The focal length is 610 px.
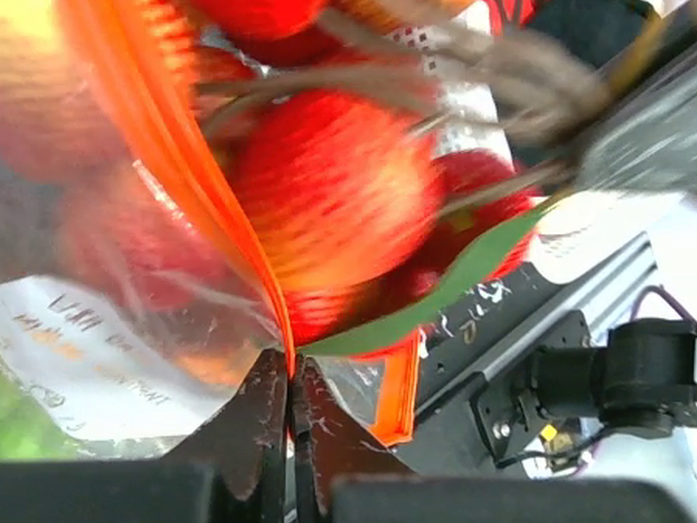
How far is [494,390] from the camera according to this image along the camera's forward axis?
0.528 meters

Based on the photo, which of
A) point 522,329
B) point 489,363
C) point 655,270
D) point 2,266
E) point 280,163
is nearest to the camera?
point 280,163

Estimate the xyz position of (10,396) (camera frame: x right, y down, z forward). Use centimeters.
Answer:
(-16.1, 6.4, 27.2)

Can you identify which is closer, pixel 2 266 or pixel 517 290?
pixel 2 266

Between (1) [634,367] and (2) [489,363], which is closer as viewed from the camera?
(1) [634,367]

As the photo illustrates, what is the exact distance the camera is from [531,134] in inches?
5.19

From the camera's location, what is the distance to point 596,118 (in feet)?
0.417

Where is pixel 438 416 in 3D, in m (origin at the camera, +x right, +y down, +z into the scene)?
(0.071, 0.124, 0.484)

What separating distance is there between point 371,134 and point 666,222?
73.4cm

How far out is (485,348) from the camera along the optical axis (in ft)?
1.818

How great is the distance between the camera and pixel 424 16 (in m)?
0.128

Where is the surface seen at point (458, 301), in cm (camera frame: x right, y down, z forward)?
(9.3, 3.5, 52.6)

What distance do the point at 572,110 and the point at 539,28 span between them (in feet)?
1.246

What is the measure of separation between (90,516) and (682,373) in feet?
1.640

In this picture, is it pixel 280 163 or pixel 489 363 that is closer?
pixel 280 163

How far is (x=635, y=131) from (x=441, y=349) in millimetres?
399

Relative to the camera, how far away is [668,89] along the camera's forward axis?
4.66 inches

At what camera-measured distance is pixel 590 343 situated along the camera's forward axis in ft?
2.079

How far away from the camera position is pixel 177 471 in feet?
0.112

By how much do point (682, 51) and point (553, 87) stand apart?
23 mm

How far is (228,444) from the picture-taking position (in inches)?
3.28

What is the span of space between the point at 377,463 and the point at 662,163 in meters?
0.090

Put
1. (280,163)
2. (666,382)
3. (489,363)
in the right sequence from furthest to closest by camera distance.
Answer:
(489,363), (666,382), (280,163)
